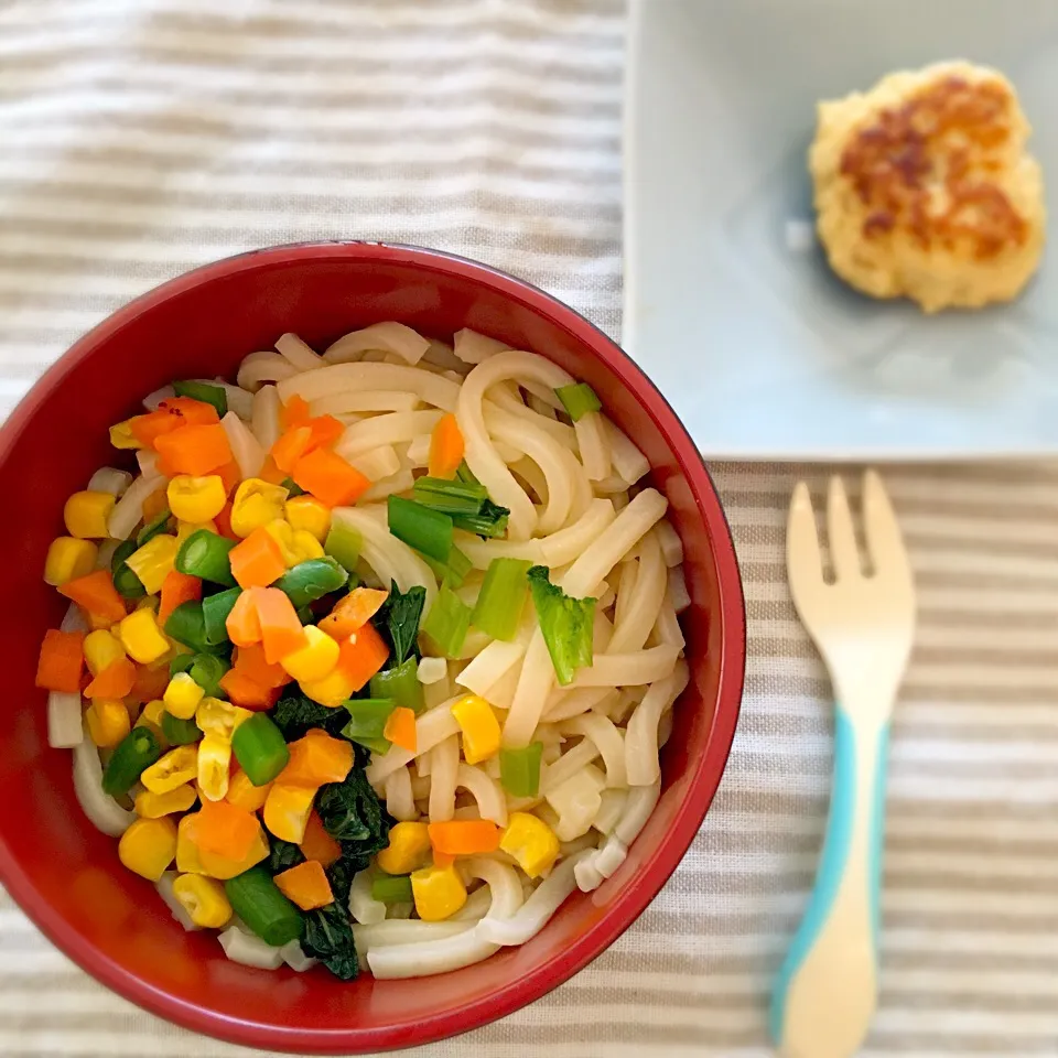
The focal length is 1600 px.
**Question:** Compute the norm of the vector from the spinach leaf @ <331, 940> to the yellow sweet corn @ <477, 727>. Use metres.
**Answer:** Roughly 0.041 m.

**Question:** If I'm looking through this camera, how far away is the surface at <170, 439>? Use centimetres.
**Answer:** Looks like 25.6 cm.

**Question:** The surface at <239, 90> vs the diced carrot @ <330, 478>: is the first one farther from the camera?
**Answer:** yes

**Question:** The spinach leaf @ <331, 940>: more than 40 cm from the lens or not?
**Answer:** no

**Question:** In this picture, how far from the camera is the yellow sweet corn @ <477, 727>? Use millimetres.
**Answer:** Approximately 254 mm.

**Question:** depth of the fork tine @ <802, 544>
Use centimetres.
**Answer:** Around 28.9 cm.

